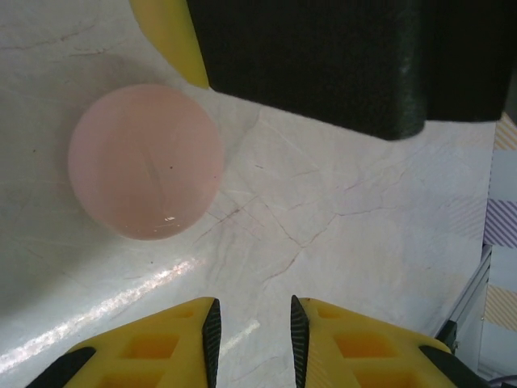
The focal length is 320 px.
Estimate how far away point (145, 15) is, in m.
0.063
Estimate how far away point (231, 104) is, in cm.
13.4
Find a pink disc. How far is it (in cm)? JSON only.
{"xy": [145, 162], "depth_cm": 11.2}
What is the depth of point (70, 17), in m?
0.091
